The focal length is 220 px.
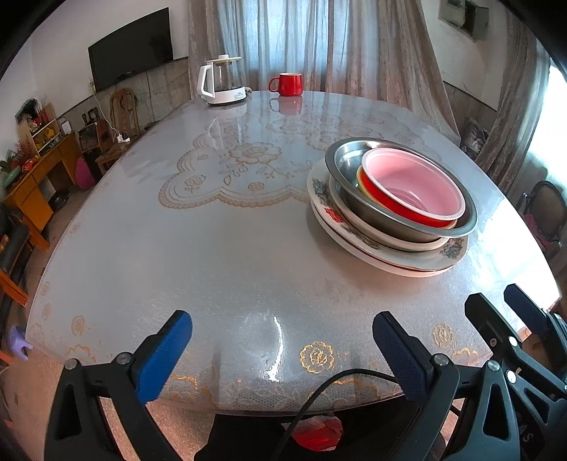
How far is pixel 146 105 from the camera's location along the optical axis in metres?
1.515

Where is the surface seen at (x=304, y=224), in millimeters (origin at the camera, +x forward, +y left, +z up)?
(238, -26, 25)

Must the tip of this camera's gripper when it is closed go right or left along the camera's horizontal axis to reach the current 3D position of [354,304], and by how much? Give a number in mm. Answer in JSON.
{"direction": "right", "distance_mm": 64}

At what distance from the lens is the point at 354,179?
22.0cm

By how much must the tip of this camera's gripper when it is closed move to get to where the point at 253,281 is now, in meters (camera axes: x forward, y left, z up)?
(0.062, 0.024, 0.004)

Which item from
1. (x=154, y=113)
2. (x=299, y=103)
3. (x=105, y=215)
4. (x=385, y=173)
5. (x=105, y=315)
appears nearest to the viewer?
(x=105, y=315)

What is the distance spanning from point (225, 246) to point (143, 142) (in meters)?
0.462

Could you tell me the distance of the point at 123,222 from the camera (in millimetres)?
245

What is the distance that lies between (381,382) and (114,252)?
1.022 feet

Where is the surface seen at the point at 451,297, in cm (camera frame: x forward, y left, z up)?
(17.6, -18.2, -5.4)

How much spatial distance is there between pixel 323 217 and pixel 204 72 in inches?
24.78

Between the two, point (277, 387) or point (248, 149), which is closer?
point (277, 387)

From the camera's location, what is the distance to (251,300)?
18.1 centimetres

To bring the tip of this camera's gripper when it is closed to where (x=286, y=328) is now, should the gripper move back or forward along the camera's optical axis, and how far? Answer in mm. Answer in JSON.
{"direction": "forward", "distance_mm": 35}

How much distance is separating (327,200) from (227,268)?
0.118 m

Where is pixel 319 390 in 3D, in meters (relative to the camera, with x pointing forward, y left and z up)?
(0.133, -0.028, -0.105)

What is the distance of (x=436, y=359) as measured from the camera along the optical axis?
0.061 meters

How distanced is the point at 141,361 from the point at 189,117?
0.675 m

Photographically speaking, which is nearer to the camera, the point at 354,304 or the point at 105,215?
the point at 354,304

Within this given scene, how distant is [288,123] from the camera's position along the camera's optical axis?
1.463ft

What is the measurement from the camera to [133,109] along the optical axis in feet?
4.803

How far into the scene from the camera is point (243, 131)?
0.417 metres

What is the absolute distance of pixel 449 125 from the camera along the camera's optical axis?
1341 mm

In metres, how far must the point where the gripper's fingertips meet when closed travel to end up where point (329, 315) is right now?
0.062

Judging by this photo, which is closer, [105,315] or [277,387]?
[277,387]

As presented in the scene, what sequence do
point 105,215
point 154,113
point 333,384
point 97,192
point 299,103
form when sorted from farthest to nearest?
point 154,113
point 299,103
point 97,192
point 105,215
point 333,384

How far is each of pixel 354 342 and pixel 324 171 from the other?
186mm
